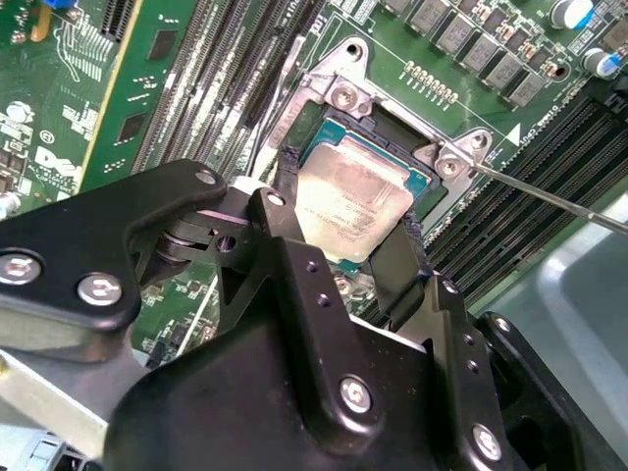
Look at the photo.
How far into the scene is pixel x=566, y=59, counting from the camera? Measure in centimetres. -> 12.5 centimetres.
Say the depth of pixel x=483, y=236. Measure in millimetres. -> 161 millimetres.
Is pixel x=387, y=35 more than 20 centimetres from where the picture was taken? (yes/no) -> No.
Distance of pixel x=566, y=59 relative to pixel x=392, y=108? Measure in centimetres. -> 5.8 centimetres.
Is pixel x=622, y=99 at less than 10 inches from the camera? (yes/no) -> Yes.
